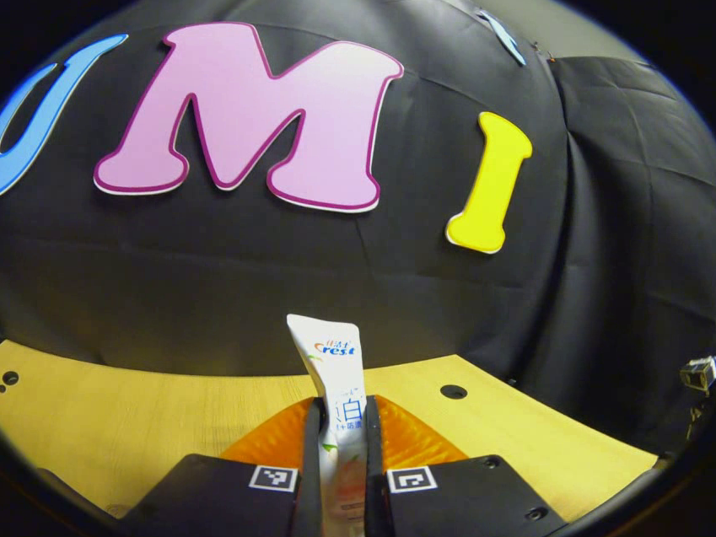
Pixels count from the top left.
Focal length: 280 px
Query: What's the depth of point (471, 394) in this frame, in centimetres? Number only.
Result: 40.9
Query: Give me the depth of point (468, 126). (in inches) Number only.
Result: 15.0
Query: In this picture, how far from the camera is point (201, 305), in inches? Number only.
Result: 12.4
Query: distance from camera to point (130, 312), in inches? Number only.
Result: 10.7
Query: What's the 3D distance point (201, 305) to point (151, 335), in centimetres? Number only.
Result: 10.7
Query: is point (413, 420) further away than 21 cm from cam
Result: no
